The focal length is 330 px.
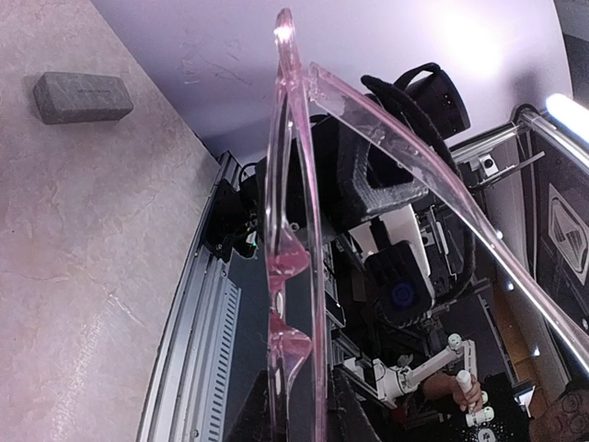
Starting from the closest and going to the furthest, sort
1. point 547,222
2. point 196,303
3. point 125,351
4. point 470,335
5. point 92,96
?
point 125,351 < point 92,96 < point 196,303 < point 470,335 < point 547,222

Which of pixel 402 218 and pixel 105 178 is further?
pixel 105 178

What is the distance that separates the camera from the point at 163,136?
55.3 centimetres

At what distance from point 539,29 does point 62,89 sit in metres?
0.97

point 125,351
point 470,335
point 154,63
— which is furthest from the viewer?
point 470,335

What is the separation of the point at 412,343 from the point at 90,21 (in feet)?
11.65

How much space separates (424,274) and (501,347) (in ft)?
11.43

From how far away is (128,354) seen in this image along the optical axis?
31.4 cm

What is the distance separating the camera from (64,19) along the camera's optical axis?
15.09 inches

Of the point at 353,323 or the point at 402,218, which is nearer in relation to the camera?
the point at 402,218

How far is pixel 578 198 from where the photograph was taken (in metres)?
2.40

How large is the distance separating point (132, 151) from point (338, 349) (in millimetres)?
703

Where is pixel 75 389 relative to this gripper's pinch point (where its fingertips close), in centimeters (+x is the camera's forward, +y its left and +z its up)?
(14.1, 21.4, -11.1)

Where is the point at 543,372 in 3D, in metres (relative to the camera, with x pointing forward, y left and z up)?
(3.510, -3.722, -2.262)

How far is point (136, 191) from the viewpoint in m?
0.44

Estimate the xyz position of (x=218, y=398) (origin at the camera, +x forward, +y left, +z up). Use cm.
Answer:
(40.3, 10.8, -24.8)

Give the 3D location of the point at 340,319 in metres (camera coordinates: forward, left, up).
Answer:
(0.942, -0.136, -0.292)

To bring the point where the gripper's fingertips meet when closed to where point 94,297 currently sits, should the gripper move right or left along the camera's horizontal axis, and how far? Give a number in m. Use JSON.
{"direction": "left", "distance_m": 0.224}

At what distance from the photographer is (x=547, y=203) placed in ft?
10.61

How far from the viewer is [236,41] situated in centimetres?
60.6

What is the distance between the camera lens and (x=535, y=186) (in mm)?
3397

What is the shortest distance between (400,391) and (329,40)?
1.03 meters

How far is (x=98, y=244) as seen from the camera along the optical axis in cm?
34.1

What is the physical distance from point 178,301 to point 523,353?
556.4 centimetres

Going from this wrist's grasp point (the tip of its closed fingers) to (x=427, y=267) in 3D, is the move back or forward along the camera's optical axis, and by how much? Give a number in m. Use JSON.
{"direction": "forward", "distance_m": 0.108}

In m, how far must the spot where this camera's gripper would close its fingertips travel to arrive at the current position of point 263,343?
0.51

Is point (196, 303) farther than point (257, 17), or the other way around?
point (257, 17)
